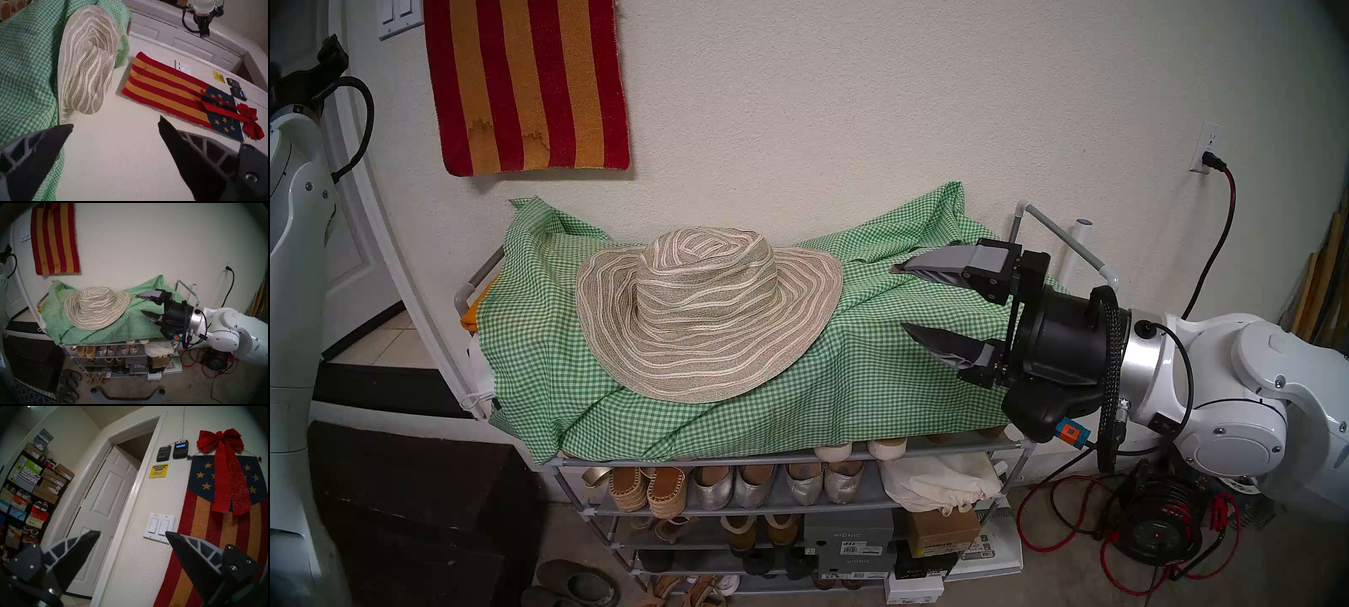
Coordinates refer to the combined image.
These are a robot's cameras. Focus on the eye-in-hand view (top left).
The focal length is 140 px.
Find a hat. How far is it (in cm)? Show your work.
Position in the image: (88, 62)
Endpoints: (81, 112), (93, 5)
Size in the image = √((93 − 81)² + (112 − 5)²) = 108 px
True size ≈ 26.0 cm
Depth = focal length × true size / size in the image = 140 × 26.0 / 108 = 33.7 cm
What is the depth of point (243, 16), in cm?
170.2
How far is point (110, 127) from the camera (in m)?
0.559
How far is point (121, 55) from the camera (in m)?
0.638
